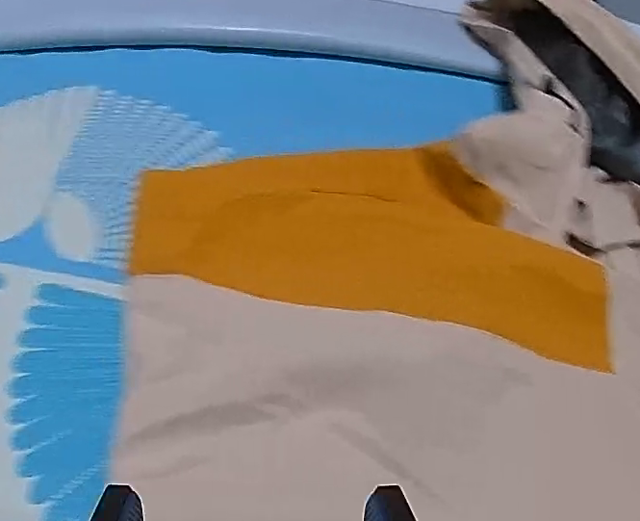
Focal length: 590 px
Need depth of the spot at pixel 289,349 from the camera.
0.260m
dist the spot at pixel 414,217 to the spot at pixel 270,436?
0.137m
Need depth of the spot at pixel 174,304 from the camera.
0.265m
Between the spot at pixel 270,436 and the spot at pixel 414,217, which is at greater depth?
the spot at pixel 414,217
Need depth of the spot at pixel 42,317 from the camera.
0.291m
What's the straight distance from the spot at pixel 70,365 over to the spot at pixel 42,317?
0.035m
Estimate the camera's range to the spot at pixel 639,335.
0.309m
